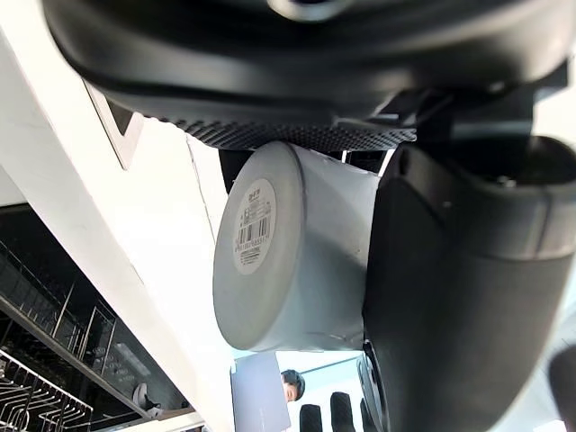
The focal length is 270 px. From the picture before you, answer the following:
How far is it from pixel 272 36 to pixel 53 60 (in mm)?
206

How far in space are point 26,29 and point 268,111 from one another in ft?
0.601

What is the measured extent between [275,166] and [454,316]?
0.058 meters

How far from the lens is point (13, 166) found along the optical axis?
0.159 metres

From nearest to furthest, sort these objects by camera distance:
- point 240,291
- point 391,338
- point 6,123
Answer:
1. point 391,338
2. point 240,291
3. point 6,123

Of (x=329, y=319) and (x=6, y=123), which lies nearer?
(x=329, y=319)

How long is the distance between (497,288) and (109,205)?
0.823ft

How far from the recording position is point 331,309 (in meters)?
0.074

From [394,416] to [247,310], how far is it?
0.154 ft

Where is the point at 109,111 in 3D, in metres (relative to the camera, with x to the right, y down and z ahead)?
(-0.167, -0.102, 0.232)

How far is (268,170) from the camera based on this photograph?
0.271 ft

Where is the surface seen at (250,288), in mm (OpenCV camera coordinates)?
(-15, 18, 80)

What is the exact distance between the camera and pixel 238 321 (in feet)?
0.274

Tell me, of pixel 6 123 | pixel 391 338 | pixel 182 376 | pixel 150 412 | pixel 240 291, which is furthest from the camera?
pixel 150 412

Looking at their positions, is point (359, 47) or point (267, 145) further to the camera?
point (267, 145)

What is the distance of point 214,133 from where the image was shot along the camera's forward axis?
0.080 metres

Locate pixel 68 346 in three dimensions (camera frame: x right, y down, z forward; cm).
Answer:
(-30.2, 15.2, 34.3)

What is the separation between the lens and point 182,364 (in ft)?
1.254

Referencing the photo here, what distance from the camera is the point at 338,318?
0.248 ft

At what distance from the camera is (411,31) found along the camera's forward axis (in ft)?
0.124

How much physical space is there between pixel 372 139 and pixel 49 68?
0.198 metres

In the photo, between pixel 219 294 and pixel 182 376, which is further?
pixel 182 376

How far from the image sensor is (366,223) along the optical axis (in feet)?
0.251
